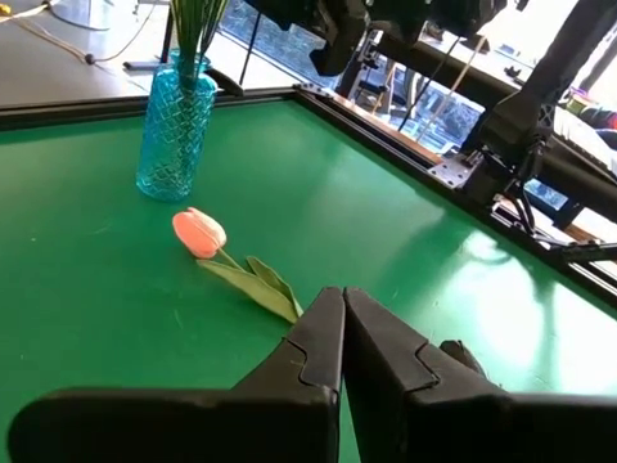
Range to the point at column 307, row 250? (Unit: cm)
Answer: Around 42.5cm.
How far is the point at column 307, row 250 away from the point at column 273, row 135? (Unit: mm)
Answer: The distance is about 258mm.
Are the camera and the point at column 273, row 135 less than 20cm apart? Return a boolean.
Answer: False
